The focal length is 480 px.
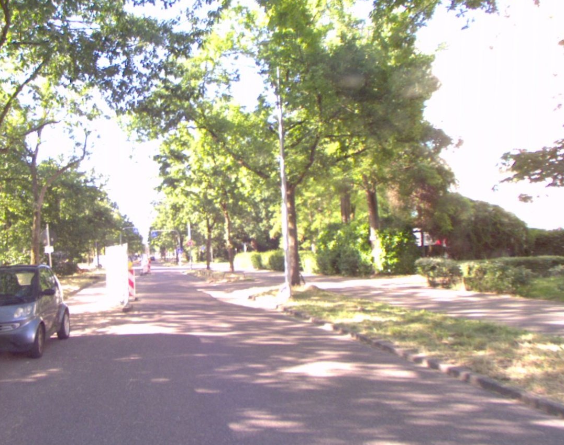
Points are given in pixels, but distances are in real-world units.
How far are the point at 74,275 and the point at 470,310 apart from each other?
2940cm

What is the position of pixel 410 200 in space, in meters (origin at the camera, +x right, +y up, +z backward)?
(5.05, 0.84, -22.31)

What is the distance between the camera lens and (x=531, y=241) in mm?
24991

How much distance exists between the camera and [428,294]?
17.5 meters

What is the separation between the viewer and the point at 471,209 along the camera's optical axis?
21932 mm

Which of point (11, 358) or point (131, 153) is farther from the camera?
point (131, 153)

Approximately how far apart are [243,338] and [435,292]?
32.6ft

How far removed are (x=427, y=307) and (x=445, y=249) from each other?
1108cm

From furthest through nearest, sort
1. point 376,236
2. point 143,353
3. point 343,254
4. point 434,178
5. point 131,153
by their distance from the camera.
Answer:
point 343,254 → point 376,236 → point 434,178 → point 131,153 → point 143,353

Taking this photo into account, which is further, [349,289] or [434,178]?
[434,178]

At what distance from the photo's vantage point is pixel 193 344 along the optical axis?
8711 millimetres

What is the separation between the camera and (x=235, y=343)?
9109mm

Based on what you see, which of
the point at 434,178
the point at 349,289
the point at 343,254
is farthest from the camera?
the point at 343,254

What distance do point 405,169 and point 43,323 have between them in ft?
63.1

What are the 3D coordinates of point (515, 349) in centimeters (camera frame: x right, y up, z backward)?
(330, -192, -810)

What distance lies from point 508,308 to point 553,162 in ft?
15.9

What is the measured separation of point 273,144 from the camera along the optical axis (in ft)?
68.1

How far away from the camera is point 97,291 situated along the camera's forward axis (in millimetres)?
22804

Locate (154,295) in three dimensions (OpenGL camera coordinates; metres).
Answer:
(-5.46, -3.09, -19.59)

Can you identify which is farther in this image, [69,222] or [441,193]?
[69,222]

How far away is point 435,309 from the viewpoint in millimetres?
13577

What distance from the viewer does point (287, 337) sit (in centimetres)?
1000

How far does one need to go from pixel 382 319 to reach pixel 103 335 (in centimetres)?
640
